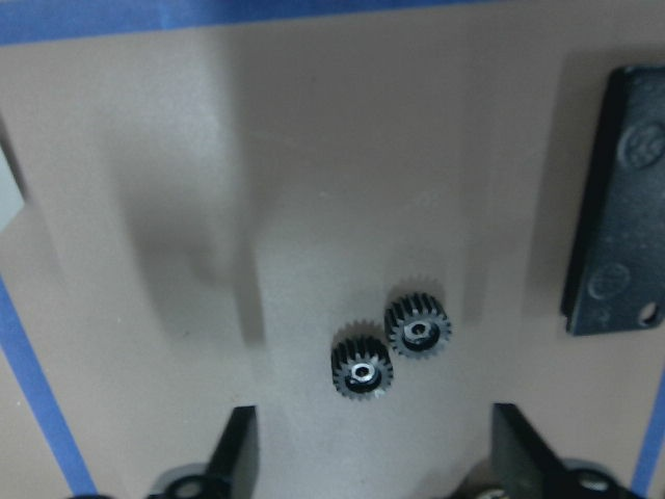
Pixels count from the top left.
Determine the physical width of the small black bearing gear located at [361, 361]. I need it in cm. 2.1 cm.
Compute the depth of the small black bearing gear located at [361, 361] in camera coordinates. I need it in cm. 16.7 cm.
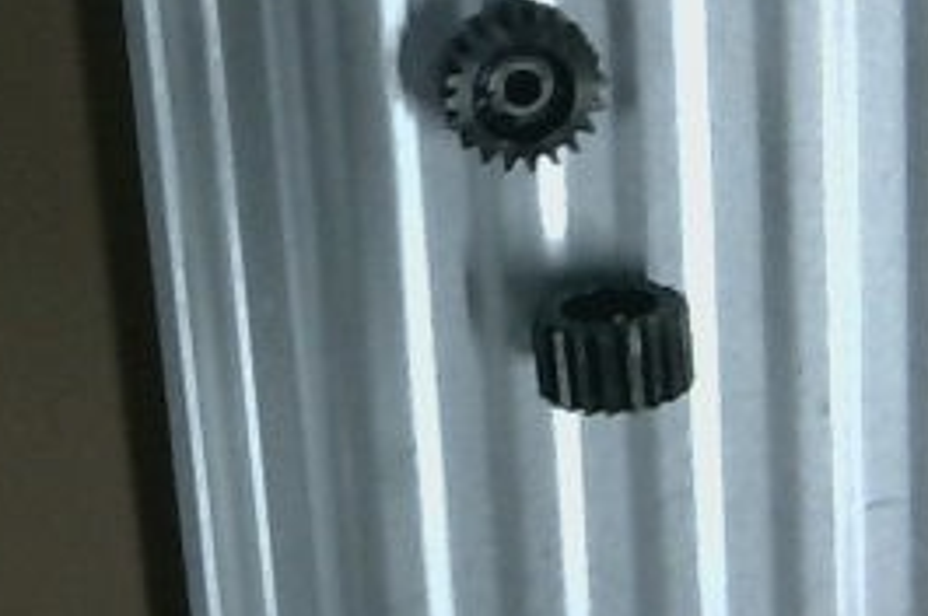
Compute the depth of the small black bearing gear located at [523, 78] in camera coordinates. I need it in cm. 21.6 cm.
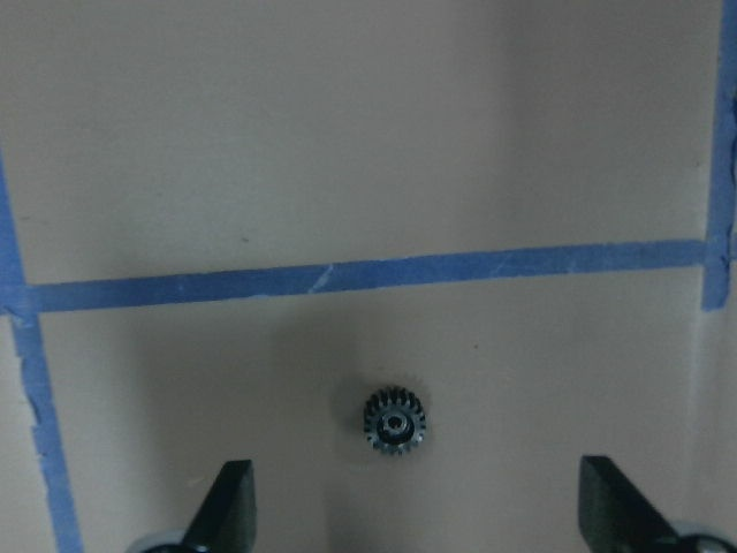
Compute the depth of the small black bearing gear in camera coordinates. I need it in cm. 19.2 cm.
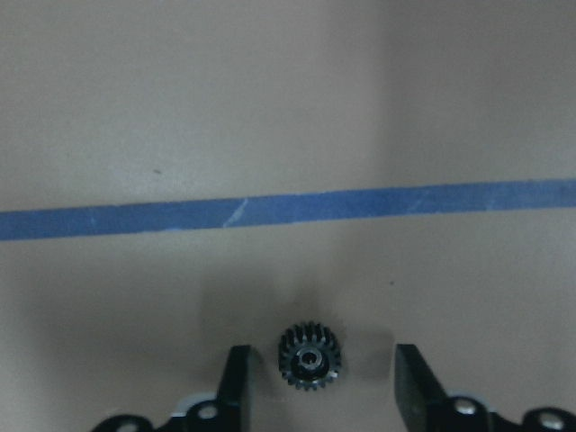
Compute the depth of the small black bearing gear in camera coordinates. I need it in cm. 14.8 cm.
